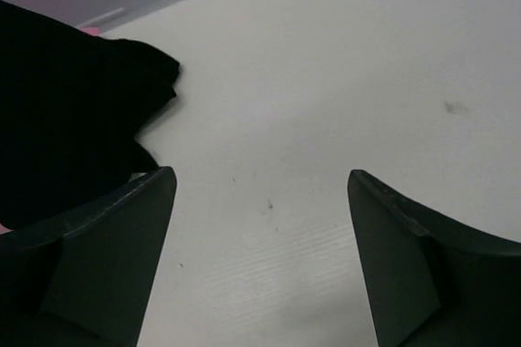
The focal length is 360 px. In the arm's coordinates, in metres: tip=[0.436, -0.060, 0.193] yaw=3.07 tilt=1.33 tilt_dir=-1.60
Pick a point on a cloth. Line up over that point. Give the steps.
Cloth: pixel (73, 93)
Where the gripper would land: (302, 241)
Error right in the picture ≈ -0.203 m
Error up in the picture ≈ 0.126 m
Picture right, in the arm's axes = (cos(yaw), sin(yaw)) = (cos(3.07), sin(3.07)) = (-0.997, 0.072)
Picture up, in the arm's axes = (-sin(yaw), cos(yaw)) = (-0.072, -0.997)
Move = error right · picture right + error up · picture up = -0.203 · (-0.997, 0.072) + 0.126 · (-0.072, -0.997) = (0.193, -0.140) m
Goal = tip + move = (0.436, -0.060) + (0.193, -0.140) = (0.629, -0.200) m
Distance to move = √(0.193² + (-0.140)²) = 0.238 m
Lined up to begin with (within 0.02 m)? 0.238 ≥ 0.02, so no
